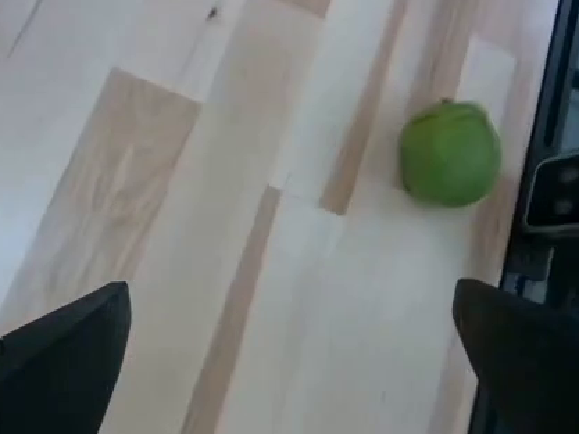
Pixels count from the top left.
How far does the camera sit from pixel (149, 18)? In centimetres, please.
22.1 centimetres.

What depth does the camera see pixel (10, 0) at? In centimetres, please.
20.1 centimetres.

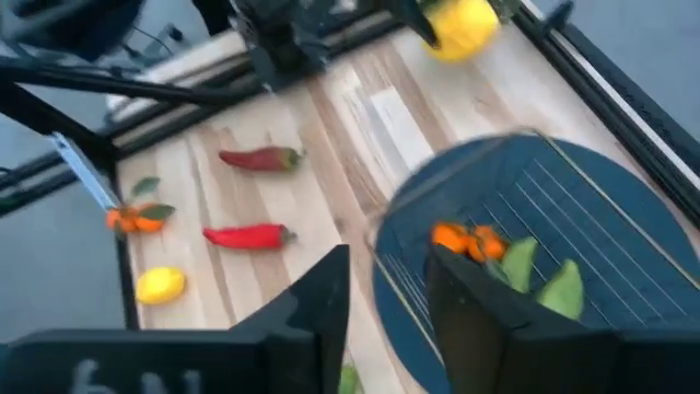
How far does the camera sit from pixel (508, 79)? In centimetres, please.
54.8 centimetres.

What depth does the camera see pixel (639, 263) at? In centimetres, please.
41.8 centimetres.

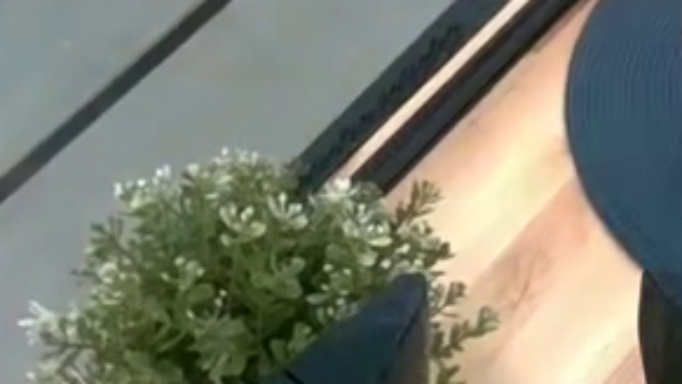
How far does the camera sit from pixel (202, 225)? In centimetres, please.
30.8 centimetres.

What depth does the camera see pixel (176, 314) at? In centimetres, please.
30.0 centimetres.

